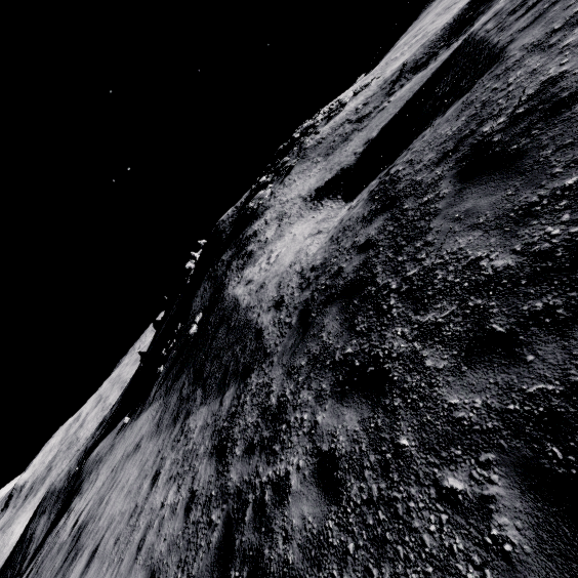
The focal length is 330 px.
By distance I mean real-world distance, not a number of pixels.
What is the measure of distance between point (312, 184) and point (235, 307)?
11.5m

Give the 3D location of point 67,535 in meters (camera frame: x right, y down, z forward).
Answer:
(-9.83, 10.86, 14.42)

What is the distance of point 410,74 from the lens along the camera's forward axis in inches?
789

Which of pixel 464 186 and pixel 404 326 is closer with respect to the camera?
pixel 404 326

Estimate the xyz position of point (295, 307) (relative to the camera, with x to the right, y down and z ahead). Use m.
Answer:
(0.15, 0.45, 8.07)

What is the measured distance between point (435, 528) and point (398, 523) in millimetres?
319

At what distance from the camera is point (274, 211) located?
80.3 feet

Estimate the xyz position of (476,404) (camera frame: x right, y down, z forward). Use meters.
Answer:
(1.34, 0.83, 2.45)

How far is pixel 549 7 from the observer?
5.71 m

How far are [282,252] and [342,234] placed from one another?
21.4 feet

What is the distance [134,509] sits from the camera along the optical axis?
8.85m

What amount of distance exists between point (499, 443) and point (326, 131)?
31.1m

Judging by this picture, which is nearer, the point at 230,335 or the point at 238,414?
the point at 238,414

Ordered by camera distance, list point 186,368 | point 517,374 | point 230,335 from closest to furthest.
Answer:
point 517,374 < point 230,335 < point 186,368

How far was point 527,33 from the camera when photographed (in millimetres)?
5793

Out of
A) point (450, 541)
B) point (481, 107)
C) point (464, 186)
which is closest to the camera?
point (450, 541)

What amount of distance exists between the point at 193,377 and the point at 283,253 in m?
6.56

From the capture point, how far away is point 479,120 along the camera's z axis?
17.3ft

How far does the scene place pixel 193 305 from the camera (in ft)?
95.7

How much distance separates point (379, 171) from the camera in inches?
487

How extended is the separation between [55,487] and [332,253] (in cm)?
7644

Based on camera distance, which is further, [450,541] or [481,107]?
[481,107]

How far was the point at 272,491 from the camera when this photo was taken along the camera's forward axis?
160 inches
